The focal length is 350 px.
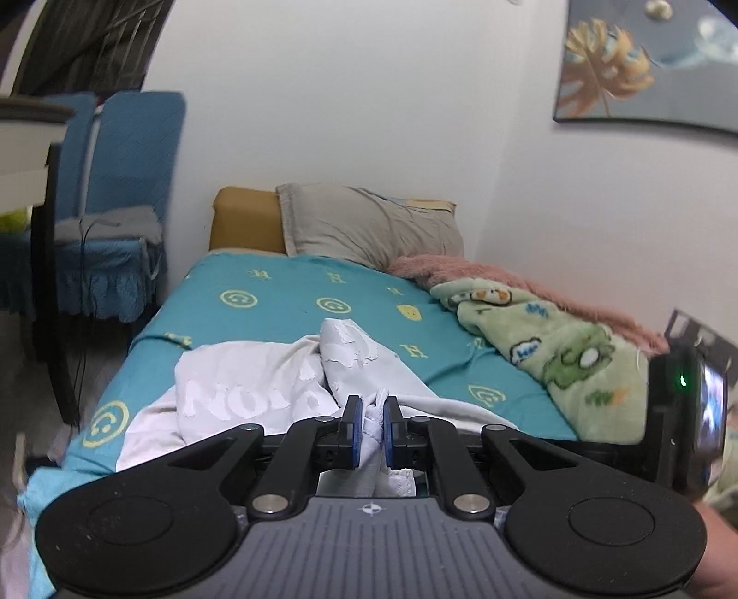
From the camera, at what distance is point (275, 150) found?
1.110 m

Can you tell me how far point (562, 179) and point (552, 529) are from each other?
130.2 cm

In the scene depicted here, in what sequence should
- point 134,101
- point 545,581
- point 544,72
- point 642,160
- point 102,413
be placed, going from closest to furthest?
point 545,581 → point 102,413 → point 642,160 → point 134,101 → point 544,72

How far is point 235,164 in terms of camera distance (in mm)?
1093

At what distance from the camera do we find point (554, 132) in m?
1.043

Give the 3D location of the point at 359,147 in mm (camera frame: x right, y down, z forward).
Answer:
(-49, -662, 1188)

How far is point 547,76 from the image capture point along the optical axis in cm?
103.1

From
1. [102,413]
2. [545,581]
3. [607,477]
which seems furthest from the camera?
[102,413]

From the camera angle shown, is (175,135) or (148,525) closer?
(148,525)

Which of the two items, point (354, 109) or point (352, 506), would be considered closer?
point (352, 506)

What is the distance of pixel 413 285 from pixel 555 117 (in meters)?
0.875

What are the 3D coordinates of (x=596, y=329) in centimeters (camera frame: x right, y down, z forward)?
(48.0, 1.7, 62.6)

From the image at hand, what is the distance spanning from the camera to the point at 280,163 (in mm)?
1135

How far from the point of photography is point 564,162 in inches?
39.76

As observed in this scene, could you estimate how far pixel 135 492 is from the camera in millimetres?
53

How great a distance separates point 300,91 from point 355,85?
0.209 m

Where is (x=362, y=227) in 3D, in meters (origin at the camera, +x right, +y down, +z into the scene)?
(-0.032, -0.306, 1.086)

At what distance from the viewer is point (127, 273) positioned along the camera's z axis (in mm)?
776

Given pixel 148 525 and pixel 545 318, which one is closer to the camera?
pixel 148 525

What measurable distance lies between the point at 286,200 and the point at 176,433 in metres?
0.956

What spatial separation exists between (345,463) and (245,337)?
18.31 inches

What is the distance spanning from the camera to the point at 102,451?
24.0 centimetres

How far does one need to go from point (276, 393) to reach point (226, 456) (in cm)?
26.0
